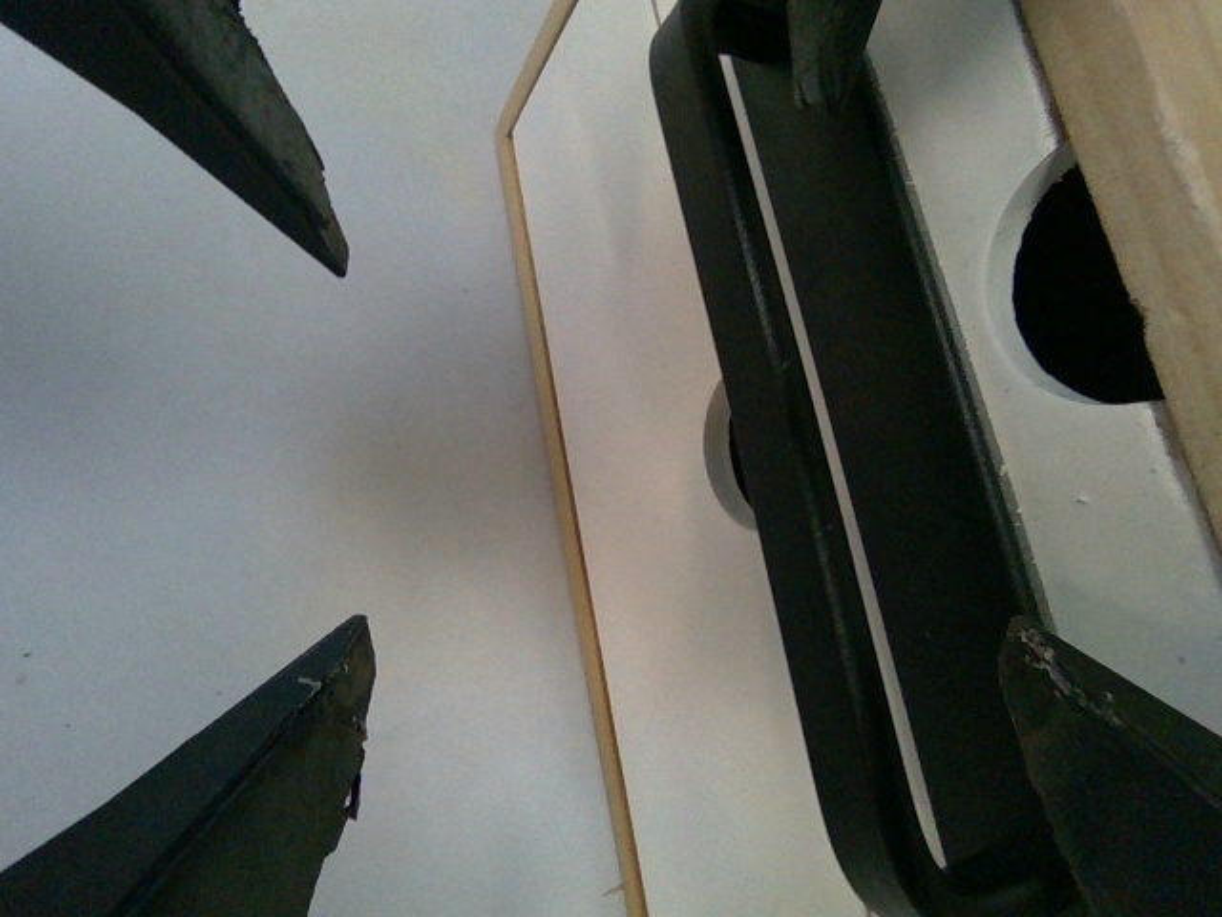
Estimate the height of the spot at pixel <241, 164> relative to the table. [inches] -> 6.1
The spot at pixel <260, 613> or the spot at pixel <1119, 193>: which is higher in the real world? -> spot at pixel <1119, 193>
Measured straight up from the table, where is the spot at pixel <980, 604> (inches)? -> 6.6
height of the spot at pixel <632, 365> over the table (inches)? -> 2.7
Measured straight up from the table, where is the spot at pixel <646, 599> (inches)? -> 2.0
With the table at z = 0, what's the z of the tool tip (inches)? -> 6.3
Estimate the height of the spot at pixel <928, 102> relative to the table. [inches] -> 7.1
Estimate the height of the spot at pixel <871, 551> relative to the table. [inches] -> 6.3
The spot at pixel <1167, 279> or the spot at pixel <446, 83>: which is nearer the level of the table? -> spot at pixel <446, 83>
